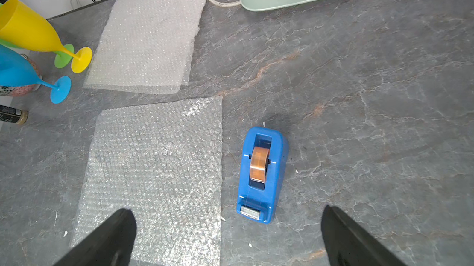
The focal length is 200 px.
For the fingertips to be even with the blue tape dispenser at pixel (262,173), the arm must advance 13.1 cm.
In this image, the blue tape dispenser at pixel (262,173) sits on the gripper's right.
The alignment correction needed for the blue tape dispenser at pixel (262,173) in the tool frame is 4.3 cm to the right and 10.2 cm down.
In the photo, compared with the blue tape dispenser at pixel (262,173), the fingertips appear lower.
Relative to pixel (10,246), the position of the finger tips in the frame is higher.
